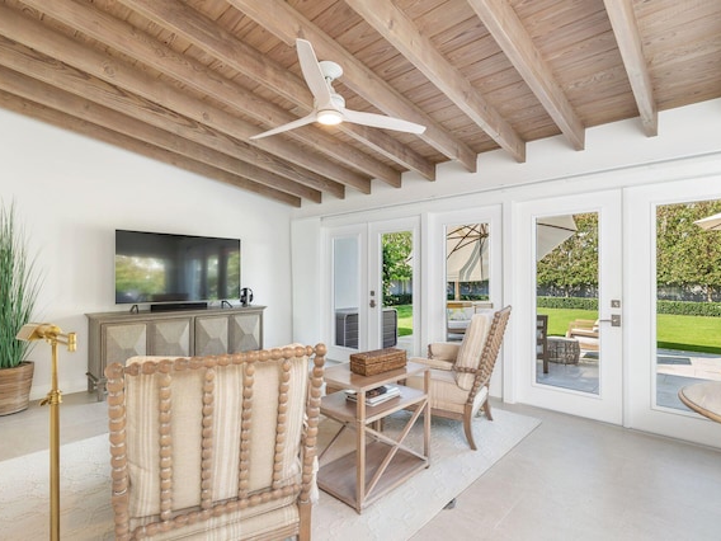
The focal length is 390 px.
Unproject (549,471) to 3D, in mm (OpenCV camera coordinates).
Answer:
(1241, 1324, 2563)

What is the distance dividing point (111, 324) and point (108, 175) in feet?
5.80

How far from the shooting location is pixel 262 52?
9.25 ft

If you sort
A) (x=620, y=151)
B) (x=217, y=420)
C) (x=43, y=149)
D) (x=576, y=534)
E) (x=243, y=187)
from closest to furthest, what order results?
(x=217, y=420)
(x=576, y=534)
(x=620, y=151)
(x=43, y=149)
(x=243, y=187)

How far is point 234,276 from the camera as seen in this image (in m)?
5.34

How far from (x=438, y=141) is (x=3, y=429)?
4474 millimetres

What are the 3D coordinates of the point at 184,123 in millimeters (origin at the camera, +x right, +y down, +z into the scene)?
(-1725, -1440, 3914)

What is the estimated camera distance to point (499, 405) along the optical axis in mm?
3865

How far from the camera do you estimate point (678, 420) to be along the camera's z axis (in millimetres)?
3027

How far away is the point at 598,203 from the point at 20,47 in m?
4.85

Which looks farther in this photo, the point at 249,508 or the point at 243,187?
the point at 243,187

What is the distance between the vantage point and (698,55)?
244cm

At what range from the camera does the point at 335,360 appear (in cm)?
583

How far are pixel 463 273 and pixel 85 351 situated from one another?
14.1ft

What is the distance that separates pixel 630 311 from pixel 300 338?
4.38m

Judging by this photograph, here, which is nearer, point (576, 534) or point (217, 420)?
point (217, 420)

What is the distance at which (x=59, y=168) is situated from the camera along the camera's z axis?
4.29 m

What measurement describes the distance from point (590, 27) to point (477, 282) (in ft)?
8.40

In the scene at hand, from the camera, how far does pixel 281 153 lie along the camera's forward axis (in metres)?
4.23

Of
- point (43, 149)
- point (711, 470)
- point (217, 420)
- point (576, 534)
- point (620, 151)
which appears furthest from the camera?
point (43, 149)

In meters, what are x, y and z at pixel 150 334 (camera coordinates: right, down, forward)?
(-2.26, 0.69, 4.30)

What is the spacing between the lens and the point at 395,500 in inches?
88.2
